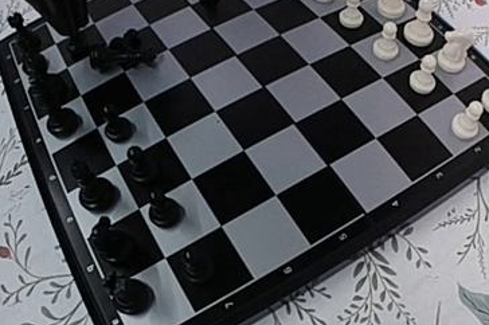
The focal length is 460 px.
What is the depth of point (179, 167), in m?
0.242
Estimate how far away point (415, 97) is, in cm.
24.1
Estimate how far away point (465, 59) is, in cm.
24.8
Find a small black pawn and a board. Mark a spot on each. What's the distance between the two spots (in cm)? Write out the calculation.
Small black pawn: at (121, 129), depth ≈ 25.1 cm
Board: at (297, 149), depth ≈ 23.6 cm
Offset in the image plane ≈ 9.7 cm
Depth offset = 25.1 - 23.6 = 1.5 cm
Distance = sqrt(offset in the image plane^2 + depth offset^2) = sqrt(9.7^2 + 1.5^2) = 9.8 cm
